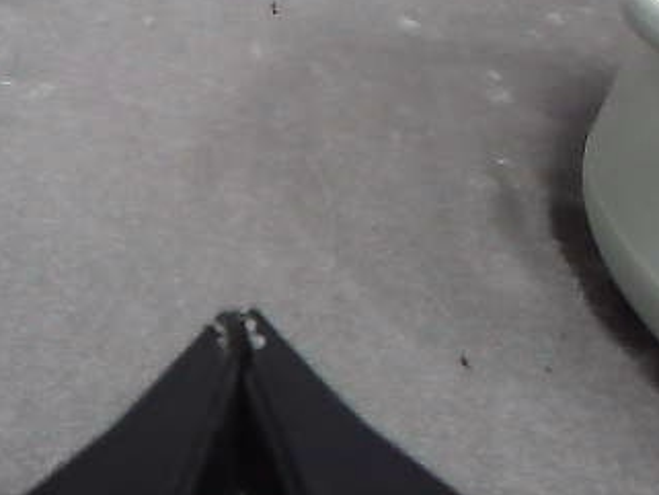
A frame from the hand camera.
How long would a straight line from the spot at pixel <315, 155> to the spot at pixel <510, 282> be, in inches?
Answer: Approx. 3.9 in.
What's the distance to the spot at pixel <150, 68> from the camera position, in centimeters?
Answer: Approx. 42.6 cm.
